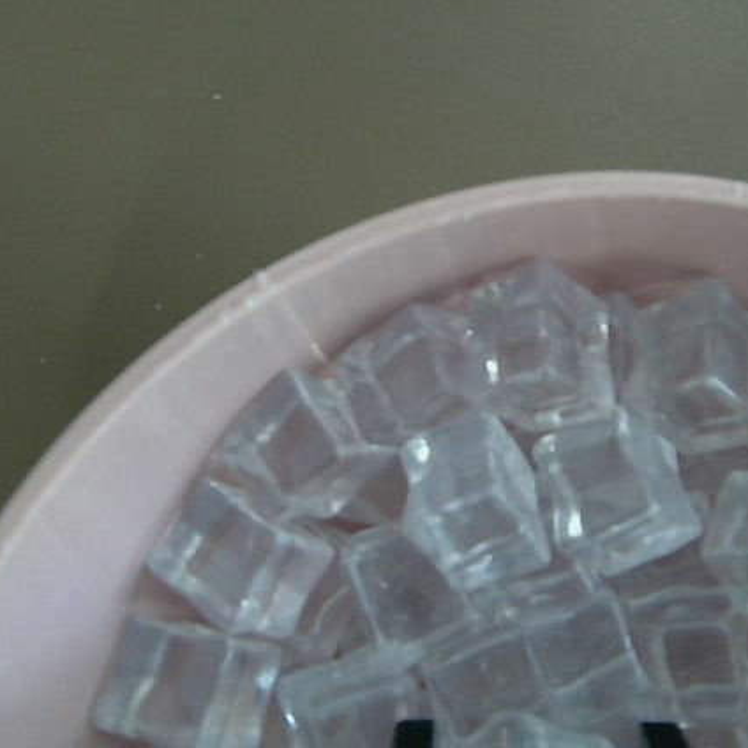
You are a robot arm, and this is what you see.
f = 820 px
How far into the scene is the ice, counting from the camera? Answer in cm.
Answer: 15.1 cm.
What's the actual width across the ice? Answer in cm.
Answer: 2.5 cm.
